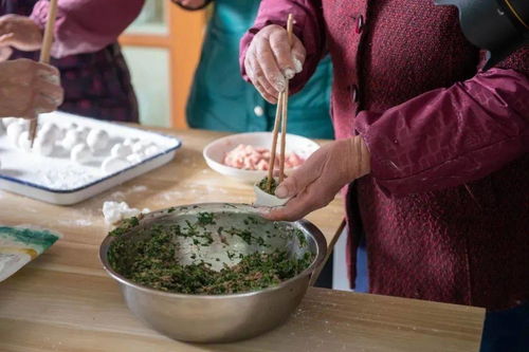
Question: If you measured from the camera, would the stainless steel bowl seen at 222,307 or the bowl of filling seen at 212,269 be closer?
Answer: The stainless steel bowl.

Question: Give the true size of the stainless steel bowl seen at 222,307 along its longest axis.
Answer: 23.4 centimetres.

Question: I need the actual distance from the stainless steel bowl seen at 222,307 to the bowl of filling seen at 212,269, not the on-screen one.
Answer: 20.2 centimetres.

